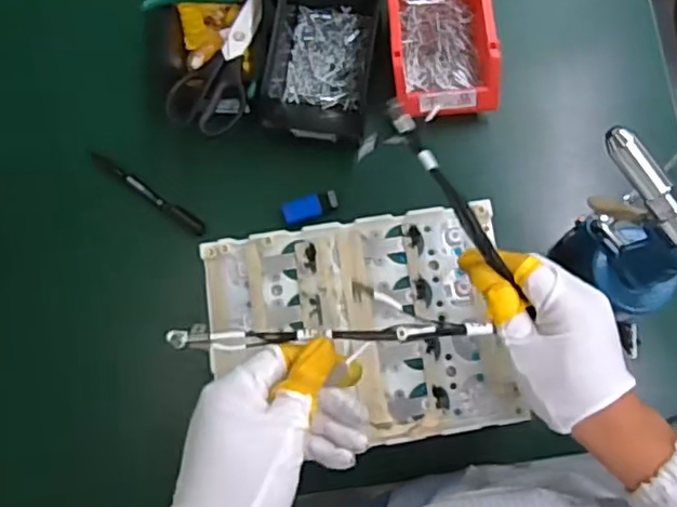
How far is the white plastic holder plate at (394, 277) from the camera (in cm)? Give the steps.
Edges: (209, 329), (473, 289)
True span parallel to the image plane ≈ 20.9 cm
Span in the image = √((473 - 209)² + (329 - 289)²) = 267 px
Focal length ≈ 680 px
Depth = focal length · true span / span in the image = 680 · 20.9 / 267 = 53.2 cm
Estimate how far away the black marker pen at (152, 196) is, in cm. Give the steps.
Edges: (91, 153), (206, 234)
True span parallel to the image plane ≈ 14.5 cm
Span in the image = √((206 - 91)² + (234 - 153)²) = 141 px
Depth = focal length · true span / span in the image = 680 · 14.5 / 141 = 69.9 cm
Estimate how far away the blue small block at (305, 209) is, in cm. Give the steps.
Edges: (282, 218), (337, 200)
True span parallel to the image plane ≈ 6.0 cm
Span in the image = √((337 - 282)² + (218 - 200)²) = 58 px
Depth = focal length · true span / span in the image = 680 · 6.0 / 58 = 70.3 cm
